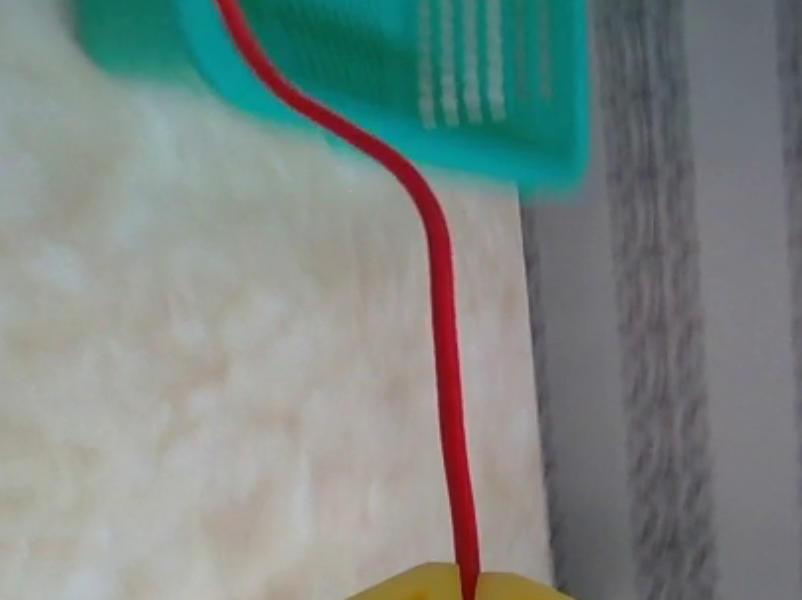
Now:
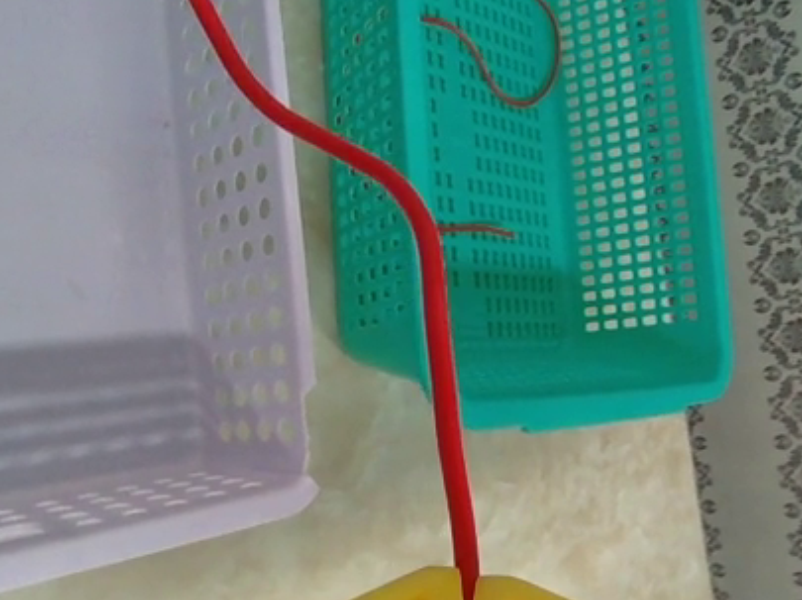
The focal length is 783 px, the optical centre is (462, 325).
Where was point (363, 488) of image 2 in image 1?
[109, 253]
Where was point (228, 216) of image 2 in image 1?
out of view
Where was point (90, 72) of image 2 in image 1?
out of view
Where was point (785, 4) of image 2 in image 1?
out of view
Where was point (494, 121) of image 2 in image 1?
out of view
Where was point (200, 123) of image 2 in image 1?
out of view
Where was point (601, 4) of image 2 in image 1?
out of view
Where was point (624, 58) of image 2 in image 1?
out of view
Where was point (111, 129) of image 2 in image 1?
out of view
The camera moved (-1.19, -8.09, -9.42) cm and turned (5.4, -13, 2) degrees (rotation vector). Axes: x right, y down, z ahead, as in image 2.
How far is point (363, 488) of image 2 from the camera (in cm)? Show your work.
Same point in image 1: (109, 253)
Lens distortion: small
Without the rotation = (109, 253) rotated by (-5.4, 13, -2) degrees = (306, 338)
Disparity in y = 338 - 488 = -150 px
Pixels from centre = 338 - 325 = 13 px
Depth = (focal length * move down - pixels from centre * move ahead) / disparity = (783 * (-8.09) - 13 * (-9.42)) / (-150) = (-6334.47 - (-122.46)) / (-150) = -6212.01 / (-150) = 41.4 cm
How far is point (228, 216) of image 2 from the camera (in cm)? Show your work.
Same point in image 1: out of view, so can't triangulate
Depth ≈ 32.8 cm
